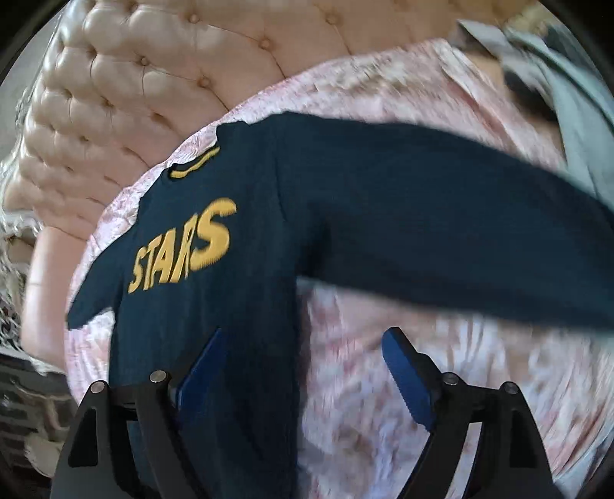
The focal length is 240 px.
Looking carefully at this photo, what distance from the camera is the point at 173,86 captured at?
0.959ft

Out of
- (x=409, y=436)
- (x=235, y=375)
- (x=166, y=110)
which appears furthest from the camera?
(x=166, y=110)

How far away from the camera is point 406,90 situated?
0.170m

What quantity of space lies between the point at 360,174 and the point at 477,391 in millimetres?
124

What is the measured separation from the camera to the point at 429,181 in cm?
11.2

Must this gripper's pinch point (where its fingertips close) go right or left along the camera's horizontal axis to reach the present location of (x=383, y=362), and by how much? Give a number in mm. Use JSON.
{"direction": "right", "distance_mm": 37}

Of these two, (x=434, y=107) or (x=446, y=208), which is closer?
(x=446, y=208)

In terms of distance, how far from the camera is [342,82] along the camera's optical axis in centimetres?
20.7

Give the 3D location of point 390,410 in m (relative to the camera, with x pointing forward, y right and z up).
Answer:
(0.091, 0.040, -0.068)

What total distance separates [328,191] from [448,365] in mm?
113

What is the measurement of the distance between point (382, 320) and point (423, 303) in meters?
0.022

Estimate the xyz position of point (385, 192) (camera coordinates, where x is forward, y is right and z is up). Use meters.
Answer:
(0.119, 0.044, 0.039)

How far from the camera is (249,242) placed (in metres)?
0.147

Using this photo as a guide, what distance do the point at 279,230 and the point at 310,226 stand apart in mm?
20

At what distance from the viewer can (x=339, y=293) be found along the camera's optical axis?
0.121m

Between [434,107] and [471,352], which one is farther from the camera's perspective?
[434,107]

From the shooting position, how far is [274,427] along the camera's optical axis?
0.330 feet

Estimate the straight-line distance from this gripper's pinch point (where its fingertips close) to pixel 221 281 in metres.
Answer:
0.062

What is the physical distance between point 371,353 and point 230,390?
0.078 m

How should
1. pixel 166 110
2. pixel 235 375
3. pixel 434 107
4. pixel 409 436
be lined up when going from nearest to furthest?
pixel 409 436 < pixel 235 375 < pixel 434 107 < pixel 166 110

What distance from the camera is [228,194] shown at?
0.180 m

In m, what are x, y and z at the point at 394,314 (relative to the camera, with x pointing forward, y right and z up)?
(0.106, 0.043, -0.024)

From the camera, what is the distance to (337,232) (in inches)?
4.85

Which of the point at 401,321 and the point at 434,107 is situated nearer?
the point at 401,321

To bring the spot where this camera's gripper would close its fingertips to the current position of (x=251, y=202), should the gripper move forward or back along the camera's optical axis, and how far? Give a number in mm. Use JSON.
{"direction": "forward", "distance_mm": 32}

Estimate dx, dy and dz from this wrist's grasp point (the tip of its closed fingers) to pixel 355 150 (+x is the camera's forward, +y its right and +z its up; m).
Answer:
(0.010, 0.032, 0.111)

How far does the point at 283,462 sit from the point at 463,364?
0.341ft
